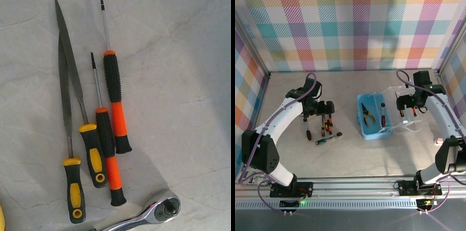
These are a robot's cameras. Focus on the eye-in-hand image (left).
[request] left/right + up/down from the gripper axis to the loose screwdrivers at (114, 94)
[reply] Left by 0.2 inches and up by 0.1 inches
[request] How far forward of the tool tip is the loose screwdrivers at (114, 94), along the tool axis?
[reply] 5.4 inches
